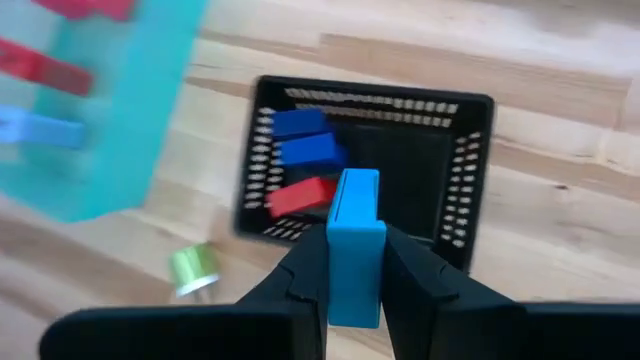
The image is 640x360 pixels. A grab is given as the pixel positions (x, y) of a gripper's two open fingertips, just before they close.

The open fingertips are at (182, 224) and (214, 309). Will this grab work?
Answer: Yes

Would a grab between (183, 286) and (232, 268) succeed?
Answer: Yes

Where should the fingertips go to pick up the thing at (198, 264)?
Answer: [[189, 234], [214, 295]]

